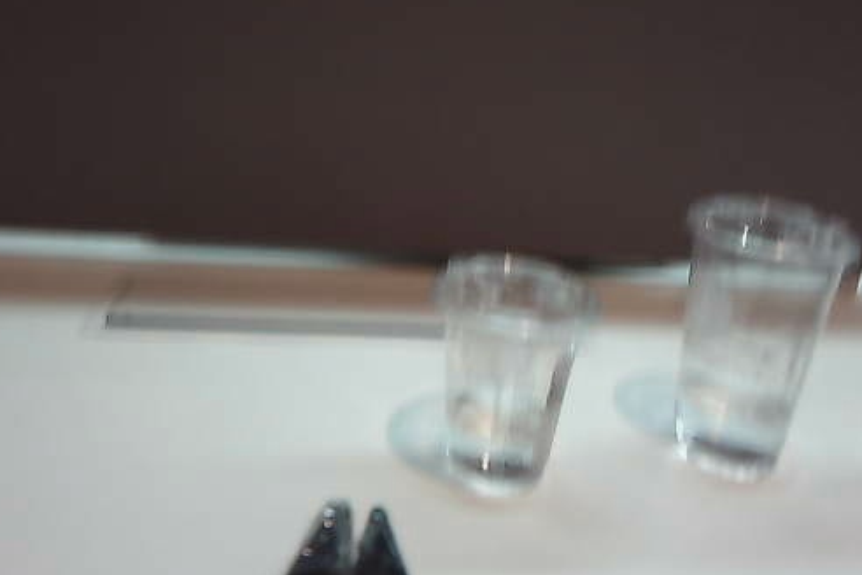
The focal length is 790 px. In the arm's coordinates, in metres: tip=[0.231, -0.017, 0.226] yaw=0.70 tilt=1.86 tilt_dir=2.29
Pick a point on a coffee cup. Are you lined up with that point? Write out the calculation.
Coffee cup: at (507, 367)
Spot straight below the gripper: below the picture
Gap right in the picture: about 0.055 m
Gap up in the picture: about 0.324 m
Picture right, in the arm's axes = (cos(yaw), sin(yaw)) = (cos(0.70), sin(0.70)) = (0.765, 0.644)
Picture up, in the arm's axes = (-sin(yaw), cos(yaw)) = (-0.644, 0.765)
Move = gap right * picture right + gap up * picture up = 0.055 * (0.765, 0.644) + 0.324 * (-0.644, 0.765) = (-0.167, 0.283) m
New position = tip + move = (0.231, -0.017) + (-0.167, 0.283) = (0.064, 0.266) m
Length of the move = sqrt((-0.167)^2 + 0.283^2) = 0.329 m
Lined up (within 0.02 m)? 0.329 >= 0.02, so no
